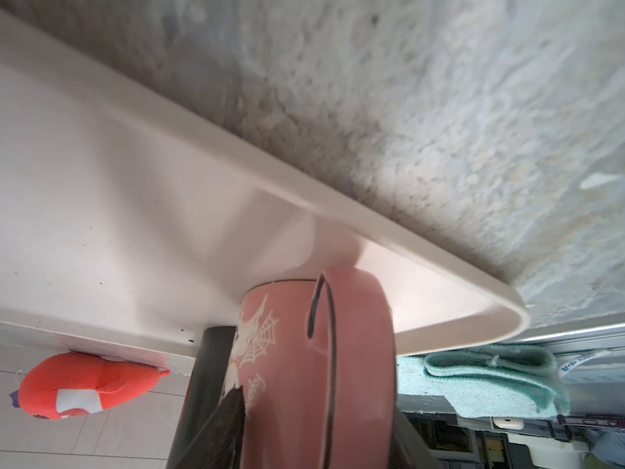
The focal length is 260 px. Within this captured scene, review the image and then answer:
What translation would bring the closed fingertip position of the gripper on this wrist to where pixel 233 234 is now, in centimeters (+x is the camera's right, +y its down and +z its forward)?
(-2.6, -5.6, 0.4)

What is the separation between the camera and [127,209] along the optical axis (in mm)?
86

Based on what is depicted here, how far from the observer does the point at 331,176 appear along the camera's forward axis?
0.236 feet

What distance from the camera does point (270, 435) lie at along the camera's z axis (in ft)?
0.230

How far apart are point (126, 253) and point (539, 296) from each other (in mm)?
184

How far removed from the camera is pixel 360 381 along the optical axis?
6.4 centimetres

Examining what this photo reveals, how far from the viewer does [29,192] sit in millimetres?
83

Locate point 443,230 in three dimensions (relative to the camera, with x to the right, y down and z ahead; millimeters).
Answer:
(42, -1, 86)

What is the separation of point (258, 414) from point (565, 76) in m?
0.102

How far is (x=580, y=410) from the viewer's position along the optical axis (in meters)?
0.361

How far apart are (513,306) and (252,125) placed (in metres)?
0.100

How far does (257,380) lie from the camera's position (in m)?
0.082

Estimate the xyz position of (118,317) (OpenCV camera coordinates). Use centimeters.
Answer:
(-16.2, 6.5, 21.2)

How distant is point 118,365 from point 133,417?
0.199 metres

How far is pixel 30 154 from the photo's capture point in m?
0.070

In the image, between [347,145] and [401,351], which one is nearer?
[347,145]

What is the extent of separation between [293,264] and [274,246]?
0.014 metres

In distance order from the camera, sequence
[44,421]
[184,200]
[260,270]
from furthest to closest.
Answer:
[44,421], [260,270], [184,200]

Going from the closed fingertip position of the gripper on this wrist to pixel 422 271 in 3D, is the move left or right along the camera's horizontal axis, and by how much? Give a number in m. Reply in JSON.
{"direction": "right", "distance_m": 0.046}

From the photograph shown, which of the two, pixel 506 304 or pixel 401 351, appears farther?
pixel 401 351

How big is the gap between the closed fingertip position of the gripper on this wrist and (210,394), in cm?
11.6

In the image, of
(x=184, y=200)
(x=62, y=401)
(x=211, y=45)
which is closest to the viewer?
(x=211, y=45)

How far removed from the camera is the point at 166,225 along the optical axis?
92 millimetres

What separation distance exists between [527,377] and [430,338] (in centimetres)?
6.9

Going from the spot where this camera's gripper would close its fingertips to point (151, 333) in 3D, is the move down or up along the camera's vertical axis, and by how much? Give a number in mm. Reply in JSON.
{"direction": "down", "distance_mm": 32}

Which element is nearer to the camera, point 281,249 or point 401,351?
point 281,249

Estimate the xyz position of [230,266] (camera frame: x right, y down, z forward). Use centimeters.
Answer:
(-3.7, 1.4, 11.6)
